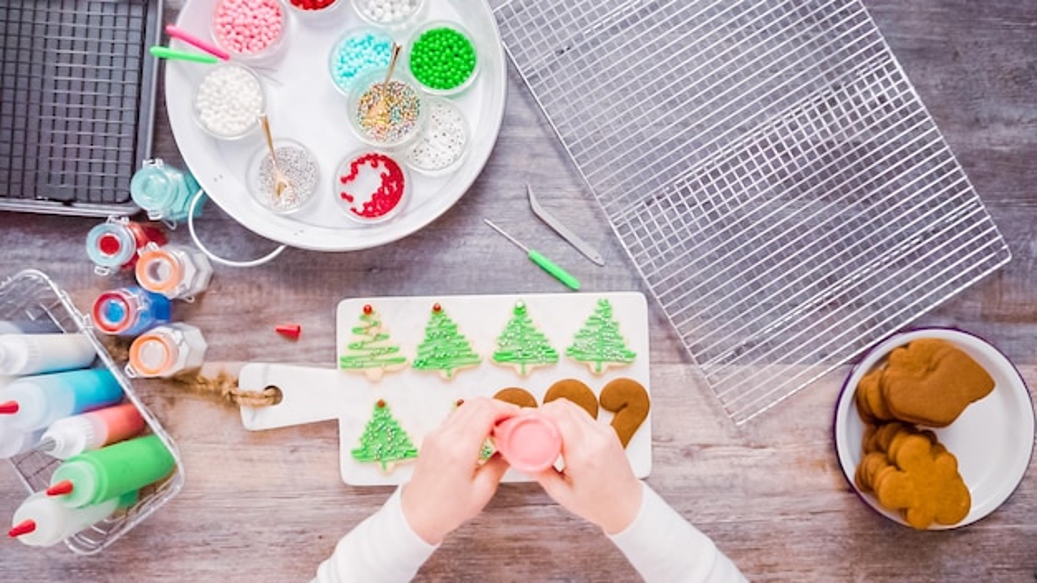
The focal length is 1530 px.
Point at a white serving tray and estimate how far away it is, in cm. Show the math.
Position in the image: (431, 388)
Endpoints: (242, 408), (646, 338)
Apparent span = sqrt((646 - 242)^2 + (408 - 338)^2) = 410 px
Actual span: about 42.2 cm
Distance = focal length * actual span / apparent span = 1530 * 42.2 / 410 = 157.5 cm
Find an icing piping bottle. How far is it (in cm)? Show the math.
Position in the image: (60, 519)
Endpoints: (7, 532), (136, 501)
Apparent span = sqrt((136 - 7)^2 + (532 - 501)^2) = 133 px
Actual span: about 12.6 cm
Distance = focal length * actual span / apparent span = 1530 * 12.6 / 133 = 144.9 cm
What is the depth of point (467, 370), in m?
1.58
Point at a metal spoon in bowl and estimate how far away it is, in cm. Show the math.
Position in the image: (277, 171)
Endpoints: (262, 115), (282, 194)
Apparent span = sqrt((282 - 262)^2 + (194 - 115)^2) = 81 px
Actual span: about 8.2 cm
Distance = focal length * actual span / apparent span = 1530 * 8.2 / 81 = 154.9 cm
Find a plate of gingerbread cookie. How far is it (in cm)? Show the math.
Position in the image: (935, 428)
Endpoints: (930, 328), (938, 529)
Apparent span = sqrt((938 - 930)^2 + (529 - 328)^2) = 201 px
Actual span: about 20.0 cm
Distance = focal length * actual span / apparent span = 1530 * 20.0 / 201 = 152.2 cm
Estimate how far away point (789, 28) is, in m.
1.56
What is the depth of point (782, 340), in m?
1.57
